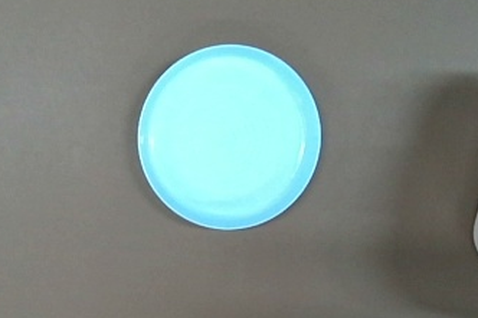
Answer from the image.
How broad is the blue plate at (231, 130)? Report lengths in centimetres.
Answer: Width-wise, the blue plate at (231, 130) comes in at 18.6 centimetres.
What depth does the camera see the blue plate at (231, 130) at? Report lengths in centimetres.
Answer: Measured from the camera, the blue plate at (231, 130) is 57.7 centimetres away.
